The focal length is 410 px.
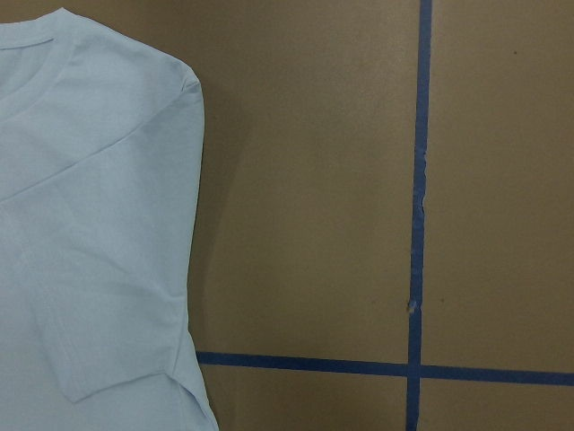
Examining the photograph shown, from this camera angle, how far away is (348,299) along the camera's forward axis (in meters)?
0.338

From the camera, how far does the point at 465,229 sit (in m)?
0.338

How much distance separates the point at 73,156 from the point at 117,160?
0.134 ft

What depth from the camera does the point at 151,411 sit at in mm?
337

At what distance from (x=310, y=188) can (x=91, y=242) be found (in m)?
0.191

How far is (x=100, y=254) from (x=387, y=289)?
0.788 feet

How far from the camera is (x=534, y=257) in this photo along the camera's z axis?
1.093 feet

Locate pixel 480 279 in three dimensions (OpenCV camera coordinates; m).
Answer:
(0.155, 0.053, 0.334)

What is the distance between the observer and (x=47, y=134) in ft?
1.188

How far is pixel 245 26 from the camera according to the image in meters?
0.362

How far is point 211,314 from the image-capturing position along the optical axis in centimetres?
34.3

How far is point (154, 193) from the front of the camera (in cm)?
35.1

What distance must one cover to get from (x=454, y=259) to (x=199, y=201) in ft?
0.707

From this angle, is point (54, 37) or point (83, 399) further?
point (54, 37)

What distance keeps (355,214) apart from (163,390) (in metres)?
0.213

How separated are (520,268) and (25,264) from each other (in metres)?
0.411

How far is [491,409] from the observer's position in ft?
1.068

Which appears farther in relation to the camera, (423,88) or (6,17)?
(6,17)

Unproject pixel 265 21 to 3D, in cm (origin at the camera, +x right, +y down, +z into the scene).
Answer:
(-1.9, -16.8, 36.1)

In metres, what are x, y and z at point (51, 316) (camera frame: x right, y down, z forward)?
(-0.198, 0.086, 0.347)

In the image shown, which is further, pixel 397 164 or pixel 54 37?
pixel 54 37
